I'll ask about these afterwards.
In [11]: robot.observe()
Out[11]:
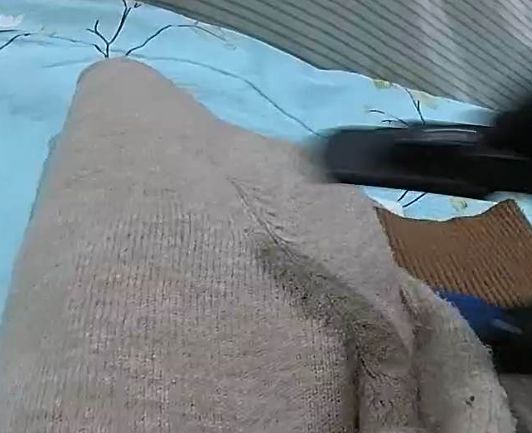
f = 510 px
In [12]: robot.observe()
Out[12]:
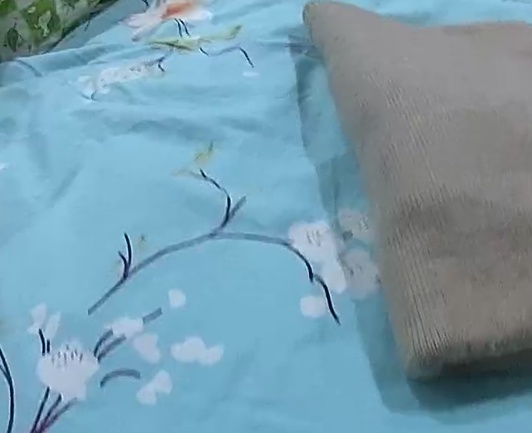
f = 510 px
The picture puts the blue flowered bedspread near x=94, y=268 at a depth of 210mm.
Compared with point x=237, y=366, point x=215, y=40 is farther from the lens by 242mm.
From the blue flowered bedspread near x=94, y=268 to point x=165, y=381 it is 66mm.
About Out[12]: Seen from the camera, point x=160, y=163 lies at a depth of 273mm.
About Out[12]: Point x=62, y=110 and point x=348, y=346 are 267mm apart.
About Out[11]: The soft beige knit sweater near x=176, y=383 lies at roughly 121mm from the camera.
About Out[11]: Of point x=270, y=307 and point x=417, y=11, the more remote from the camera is point x=417, y=11.
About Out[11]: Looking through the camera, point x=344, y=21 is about 437mm away.
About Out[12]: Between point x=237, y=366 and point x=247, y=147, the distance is 141mm.
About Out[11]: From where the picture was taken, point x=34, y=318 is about 129mm away.
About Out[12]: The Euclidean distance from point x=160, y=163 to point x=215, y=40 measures 185mm.
